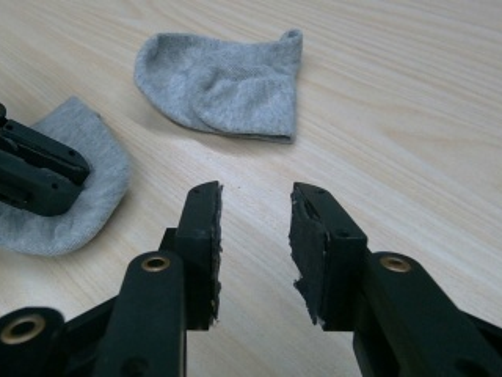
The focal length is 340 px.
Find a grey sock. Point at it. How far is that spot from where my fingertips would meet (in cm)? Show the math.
Where the fingertips would meet: at (253, 208), depth ≈ 11.2 cm
Grey sock: at (218, 84), depth ≈ 19.1 cm
Ahead = object depth - fingertip depth = 19.1 - 11.2 = 7.9 cm
Right of the fingertips ≈ -1.3 cm
Down from the fingertips ≈ -6.5 cm
Total distance = √(ahead² + right² + down²) = √(7.9² + (-1.3)² + (-6.5)²) = 10.3 cm
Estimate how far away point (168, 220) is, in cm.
16.6
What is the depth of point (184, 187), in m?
0.18
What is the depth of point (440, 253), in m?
0.15
